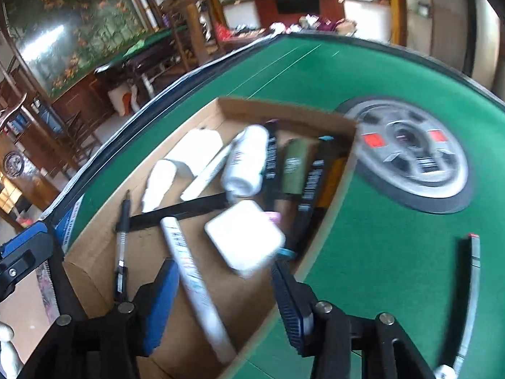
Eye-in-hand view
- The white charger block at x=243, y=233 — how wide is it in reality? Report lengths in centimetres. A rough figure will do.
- approx. 5 centimetres
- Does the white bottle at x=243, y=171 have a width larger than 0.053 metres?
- nope
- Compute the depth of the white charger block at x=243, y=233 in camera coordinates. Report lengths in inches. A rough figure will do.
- approx. 7 inches
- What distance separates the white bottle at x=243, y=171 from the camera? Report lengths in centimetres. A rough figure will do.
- approx. 20 centimetres
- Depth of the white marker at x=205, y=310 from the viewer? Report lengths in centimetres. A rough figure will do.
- approx. 15 centimetres
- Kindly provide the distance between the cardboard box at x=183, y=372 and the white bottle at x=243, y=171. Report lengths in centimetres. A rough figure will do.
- approx. 18 centimetres
